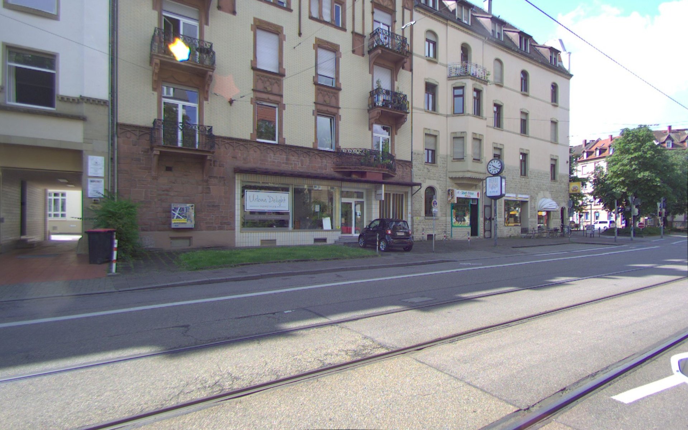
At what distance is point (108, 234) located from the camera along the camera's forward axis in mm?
11260

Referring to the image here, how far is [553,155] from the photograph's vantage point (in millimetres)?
33745

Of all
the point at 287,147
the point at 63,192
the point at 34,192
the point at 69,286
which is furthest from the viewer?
the point at 63,192

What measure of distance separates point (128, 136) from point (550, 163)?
114ft

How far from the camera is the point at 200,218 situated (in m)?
16.1

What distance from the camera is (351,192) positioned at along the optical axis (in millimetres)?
23508

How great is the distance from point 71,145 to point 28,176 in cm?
655

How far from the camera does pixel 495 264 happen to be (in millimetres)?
11964

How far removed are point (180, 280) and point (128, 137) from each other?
8.86 meters

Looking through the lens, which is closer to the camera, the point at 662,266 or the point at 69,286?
the point at 69,286

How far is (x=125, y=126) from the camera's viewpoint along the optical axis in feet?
47.5

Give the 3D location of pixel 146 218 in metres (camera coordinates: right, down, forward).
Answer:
(-8.45, 0.02, 14.91)

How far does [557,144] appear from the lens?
34094mm

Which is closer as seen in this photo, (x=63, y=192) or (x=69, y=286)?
(x=69, y=286)

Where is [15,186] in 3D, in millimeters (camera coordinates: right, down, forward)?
(-15514, -1419, 16549)

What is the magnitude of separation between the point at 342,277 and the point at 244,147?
10.5 meters

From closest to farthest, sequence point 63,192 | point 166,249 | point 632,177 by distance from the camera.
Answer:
point 166,249 → point 63,192 → point 632,177

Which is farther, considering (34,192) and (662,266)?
(34,192)

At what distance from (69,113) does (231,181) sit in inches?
253

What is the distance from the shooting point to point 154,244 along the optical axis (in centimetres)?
1504

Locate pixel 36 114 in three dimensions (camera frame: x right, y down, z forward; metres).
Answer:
(-11.26, -3.59, 12.78)

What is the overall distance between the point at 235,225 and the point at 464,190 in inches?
665

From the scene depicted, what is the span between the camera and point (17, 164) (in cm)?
1318
